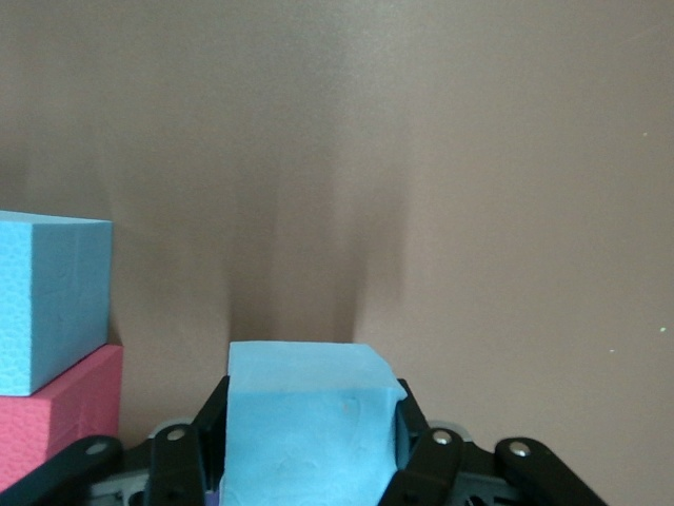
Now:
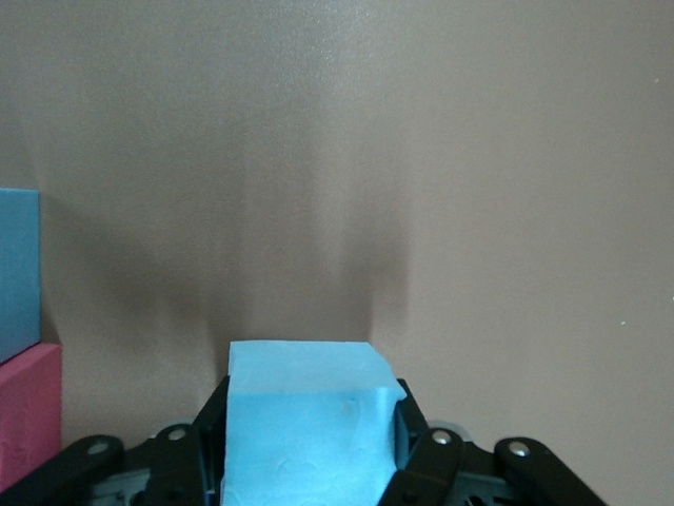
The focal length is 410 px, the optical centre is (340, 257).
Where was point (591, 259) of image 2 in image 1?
[585, 290]
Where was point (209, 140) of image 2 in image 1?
[248, 181]
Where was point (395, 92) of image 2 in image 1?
[407, 141]
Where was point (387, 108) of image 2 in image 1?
[399, 154]
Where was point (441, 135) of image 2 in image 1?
[447, 178]
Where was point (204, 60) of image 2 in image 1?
[247, 115]
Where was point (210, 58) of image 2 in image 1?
[251, 114]
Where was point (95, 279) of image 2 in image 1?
[152, 293]
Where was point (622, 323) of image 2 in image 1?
[616, 349]
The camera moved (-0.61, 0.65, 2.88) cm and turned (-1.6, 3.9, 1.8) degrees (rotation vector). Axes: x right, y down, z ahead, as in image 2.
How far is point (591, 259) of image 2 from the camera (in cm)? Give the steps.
In image 1: (585, 290)
Lens distortion: small
Without the rotation = (585, 290) rotated by (1.6, -3.9, -1.8) degrees = (549, 271)
Shift in x = 549 − 591 = -42 px
Pixels from centre = 549 − 340 = 209 px
Depth = (focal length × move right − pixels from centre × move ahead) ÷ shift = (410 × (-0.61) − 209 × 2.88) ÷ (-42) = (-250.1 − 601.92) ÷ (-42) = -852.02 ÷ (-42) = 20.3 cm
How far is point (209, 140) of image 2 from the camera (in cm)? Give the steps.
In image 1: (248, 181)
Lens distortion: small
Without the rotation = (248, 181) rotated by (1.6, -3.9, -1.8) degrees = (215, 171)
Shift in y = 171 − 140 = 31 px
Pixels from centre = 171 − 257 = -86 px
Depth = (focal length × move down − pixels from centre × move ahead) ÷ shift = (410 × 0.65 − (-86) × 2.88) ÷ 31 = (266.5 − (-247.68)) ÷ 31 = 514.18 ÷ 31 = 16.6 cm
